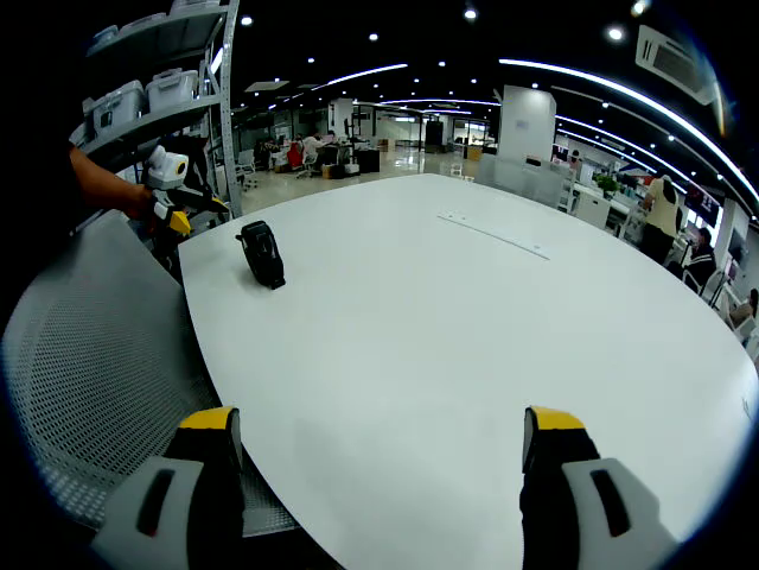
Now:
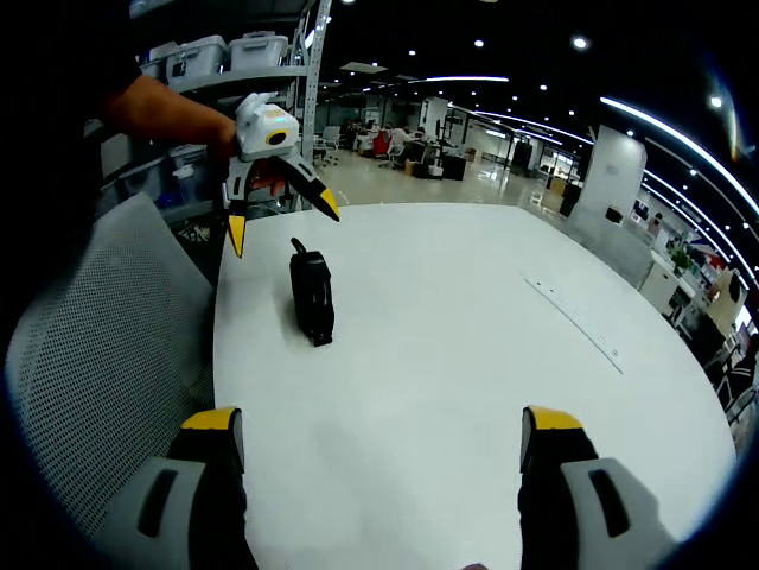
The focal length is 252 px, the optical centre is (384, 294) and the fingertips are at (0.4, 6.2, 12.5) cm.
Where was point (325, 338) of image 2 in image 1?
[279, 282]
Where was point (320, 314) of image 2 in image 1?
[271, 263]
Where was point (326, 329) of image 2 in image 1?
[278, 275]
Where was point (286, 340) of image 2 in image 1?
[247, 291]
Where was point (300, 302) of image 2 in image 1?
[254, 256]
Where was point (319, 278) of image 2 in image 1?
[265, 234]
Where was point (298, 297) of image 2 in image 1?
[252, 253]
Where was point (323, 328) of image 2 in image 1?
[275, 275]
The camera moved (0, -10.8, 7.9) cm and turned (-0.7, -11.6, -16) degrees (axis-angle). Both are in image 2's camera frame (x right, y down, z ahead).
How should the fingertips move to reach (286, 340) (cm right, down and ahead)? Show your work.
Same point in image 1: (247, 291)
Lens distortion: too large to triangulate
Depth by eye: about 29.4 cm
Right of the camera: about -12.2 cm
Down from the camera: about 5.7 cm
From the fingertips = (right, down, depth) - fingertips = (-12.2, 5.7, 29.4) - (0.4, 6.2, 12.5) = (-12.6, -0.5, 16.9) cm
Between the fingers? no
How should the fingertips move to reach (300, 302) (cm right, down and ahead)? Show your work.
Same point in image 1: (254, 256)
Lens distortion: too large to triangulate
Depth by eye: about 28.3 cm
Right of the camera: about -9.8 cm
Down from the camera: about 0.9 cm
From the fingertips = (right, down, depth) - fingertips = (-9.8, 0.9, 28.3) - (0.4, 6.2, 12.5) = (-10.2, -5.3, 15.8) cm
Between the fingers? no
